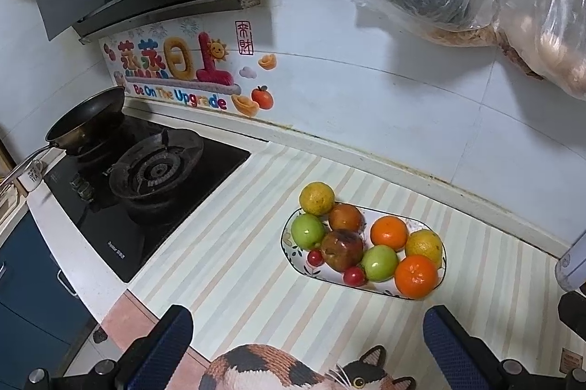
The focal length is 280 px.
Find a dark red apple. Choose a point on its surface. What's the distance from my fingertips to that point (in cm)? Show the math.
Where the fingertips would meet: at (305, 297), depth ≈ 13.1 cm
Dark red apple: at (342, 250), depth ≈ 40.5 cm
Forward = object depth - fingertip depth = 40.5 - 13.1 = 27.4 cm
Right of the fingertips ≈ 5.3 cm
Down from the fingertips ≈ 0.3 cm
Distance = sqrt(forward^2 + right^2 + down^2) = sqrt(27.4^2 + 5.3^2 + 0.3^2) = 27.9 cm
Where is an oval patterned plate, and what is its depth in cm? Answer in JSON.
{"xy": [399, 294], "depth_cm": 39.9}
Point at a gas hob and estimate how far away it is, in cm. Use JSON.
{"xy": [153, 184], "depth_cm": 56.4}
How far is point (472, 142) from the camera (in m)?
0.423
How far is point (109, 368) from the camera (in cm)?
6.4
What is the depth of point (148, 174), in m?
0.595
